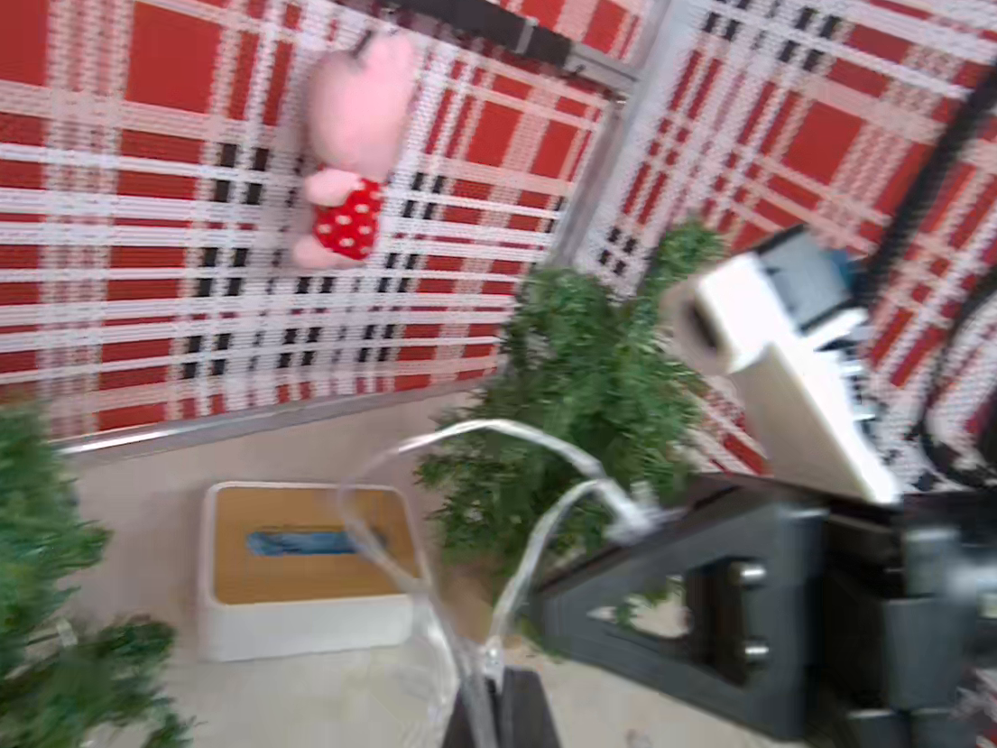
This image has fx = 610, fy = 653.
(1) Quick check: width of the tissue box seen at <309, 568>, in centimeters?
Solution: 14.2 cm
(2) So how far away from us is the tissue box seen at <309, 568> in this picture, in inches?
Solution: 19.4 in
